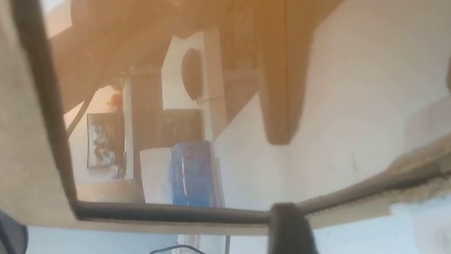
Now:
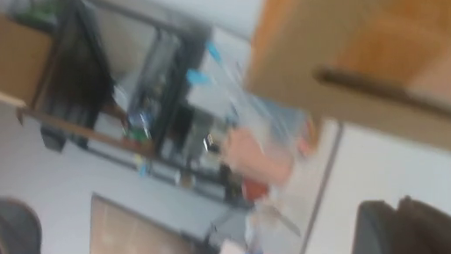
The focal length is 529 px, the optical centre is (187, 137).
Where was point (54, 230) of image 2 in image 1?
out of view
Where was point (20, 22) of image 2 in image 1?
out of view
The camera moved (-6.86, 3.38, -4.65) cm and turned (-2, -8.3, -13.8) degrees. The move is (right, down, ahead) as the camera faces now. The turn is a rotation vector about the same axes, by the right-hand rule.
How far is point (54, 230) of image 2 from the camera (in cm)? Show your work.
Match in image 1: out of view, so can't triangulate
Depth ≈ 291.1 cm
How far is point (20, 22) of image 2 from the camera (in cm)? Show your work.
Match in image 1: out of view, so can't triangulate
Depth ≈ 214.3 cm
